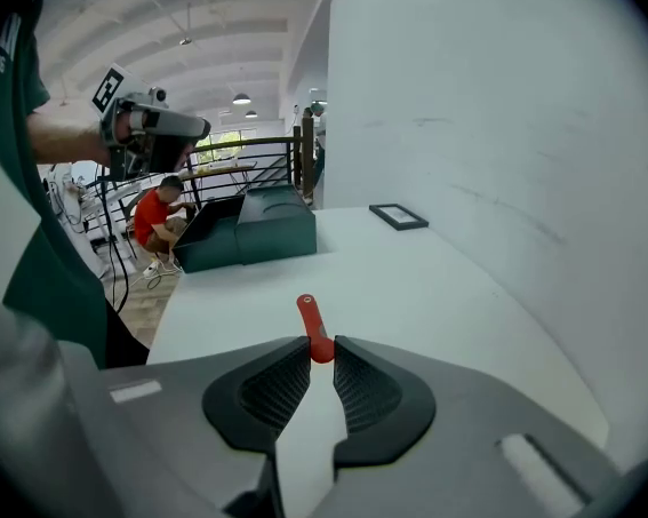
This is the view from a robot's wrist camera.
Q: What's the spatial distance between the surface at column 468, row 249 and the surface at column 277, row 262?
Options: 67.0 centimetres | 166.1 centimetres | 105.5 centimetres | 42.5 centimetres
A: 42.5 centimetres
Q: Camera distance of the surface at column 453, row 324?
Options: 21.2 centimetres | 46.2 centimetres
A: 21.2 centimetres
Q: Find the distance between the surface at column 287, row 162 and the surface at column 453, row 324.
Options: 273.7 centimetres | 463.9 centimetres
A: 273.7 centimetres
Q: Estimate how far from the lens the surface at column 377, row 320 is.
Options: 43.7 centimetres | 22.9 centimetres
A: 22.9 centimetres
Q: I'd like the distance from the camera to the surface at column 287, row 162.
Options: 235.2 centimetres | 421.7 centimetres
A: 235.2 centimetres
Q: Please tell me the depth of the surface at column 228, row 225 as seen from the camera.
Options: 92.1 centimetres | 43.1 centimetres
A: 43.1 centimetres
Q: Report the depth value at the surface at column 468, row 249.
Options: 66.3 centimetres | 33.0 centimetres | 133.5 centimetres
A: 33.0 centimetres
Q: Which lies at the greater depth: the surface at column 253, row 292 or the surface at column 277, row 262?
Options: the surface at column 277, row 262 | the surface at column 253, row 292
A: the surface at column 277, row 262
